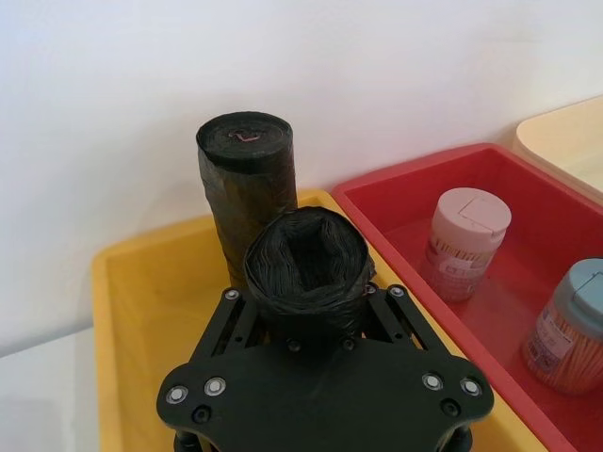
Which one is farther, camera-wise: the spot at pixel (130, 330) or the spot at pixel (232, 242)?
Answer: That's the spot at pixel (130, 330).
For this image, determine the depth of the spot at pixel (160, 330). (Unit: metres) Round it.
Answer: Its depth is about 0.30 m.
How much distance separates the camera from the spot at pixel (107, 134) (metres)? Round it.
Answer: I'd estimate 0.22 m.
Give the depth of the spot at pixel (197, 34) relative to the camera. (Unit: metres) Round it.
Answer: I'd estimate 0.21 m.
Based on this photo, what's the distance between the spot at pixel (107, 134) and the spot at pixel (163, 401) (metres)? Round it.
Answer: Looks like 0.18 m.
Which one is closer to the lens, the spot at pixel (163, 401) or the spot at pixel (553, 234), in this image?
Answer: The nearer one is the spot at pixel (163, 401).
Please give distance of the spot at pixel (553, 234) from the spot at pixel (160, 330). (Unit: metres) Round it.
Answer: Best guess: 0.35 m.
